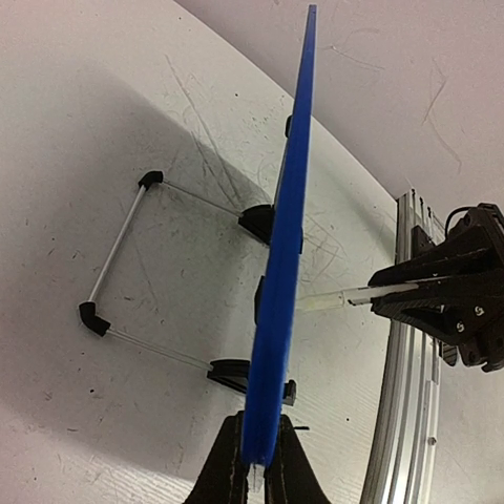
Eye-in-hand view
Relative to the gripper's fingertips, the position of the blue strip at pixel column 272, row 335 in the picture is higher.
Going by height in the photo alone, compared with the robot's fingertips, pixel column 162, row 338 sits higher.
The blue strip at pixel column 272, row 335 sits 2.0 inches from the gripper's fingertips.
